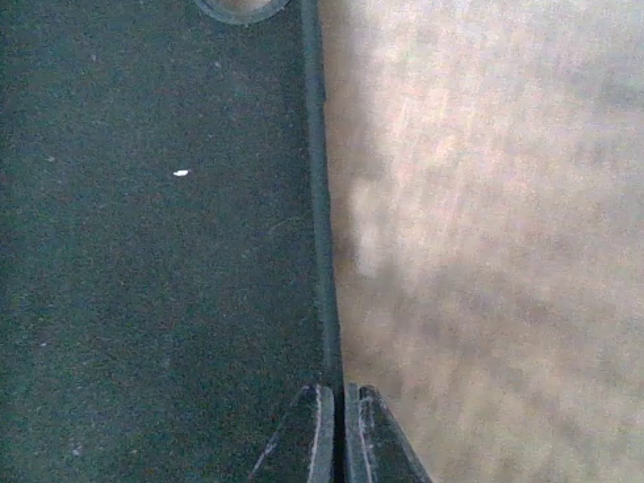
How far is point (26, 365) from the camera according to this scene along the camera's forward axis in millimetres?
112

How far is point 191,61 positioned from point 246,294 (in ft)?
0.173

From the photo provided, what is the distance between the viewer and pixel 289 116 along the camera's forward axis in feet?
0.348

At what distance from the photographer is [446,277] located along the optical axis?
3.95 inches

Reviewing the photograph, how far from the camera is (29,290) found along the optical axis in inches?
4.50

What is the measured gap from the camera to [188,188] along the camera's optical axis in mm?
108

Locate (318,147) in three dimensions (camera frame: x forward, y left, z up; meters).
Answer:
(0.105, 0.001, 0.019)

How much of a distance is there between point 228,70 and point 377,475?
3.34 inches

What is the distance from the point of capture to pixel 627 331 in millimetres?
90

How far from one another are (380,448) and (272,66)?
7.8 centimetres

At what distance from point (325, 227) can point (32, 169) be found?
0.229 feet

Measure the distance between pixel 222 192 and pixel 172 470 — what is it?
56 mm

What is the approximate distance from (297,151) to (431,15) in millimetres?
39

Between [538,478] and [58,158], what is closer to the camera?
[538,478]

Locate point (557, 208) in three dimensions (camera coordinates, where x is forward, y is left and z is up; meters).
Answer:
(0.094, -0.044, 0.006)

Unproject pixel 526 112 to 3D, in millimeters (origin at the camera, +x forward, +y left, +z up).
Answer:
(97, -39, 25)

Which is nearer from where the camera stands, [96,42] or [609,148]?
[609,148]

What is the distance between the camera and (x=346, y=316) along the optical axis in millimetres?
107

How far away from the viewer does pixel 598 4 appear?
9.4 cm

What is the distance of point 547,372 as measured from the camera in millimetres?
94

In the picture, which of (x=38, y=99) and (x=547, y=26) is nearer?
(x=547, y=26)
